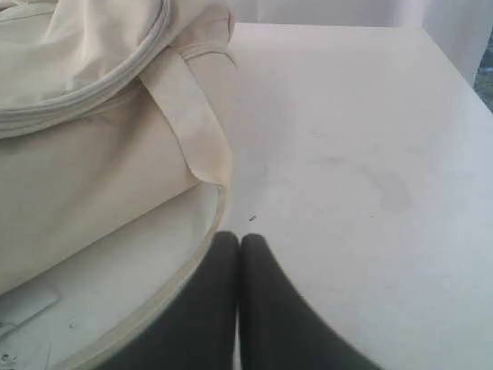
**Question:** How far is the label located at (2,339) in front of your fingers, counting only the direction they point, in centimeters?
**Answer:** roughly 11.7 cm

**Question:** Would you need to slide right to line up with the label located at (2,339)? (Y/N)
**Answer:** N

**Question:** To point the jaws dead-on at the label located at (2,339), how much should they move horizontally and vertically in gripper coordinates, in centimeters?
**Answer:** 14.4 cm left and 13.4 cm down

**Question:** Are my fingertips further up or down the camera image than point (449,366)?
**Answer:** up

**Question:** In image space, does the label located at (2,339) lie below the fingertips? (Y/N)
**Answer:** Y

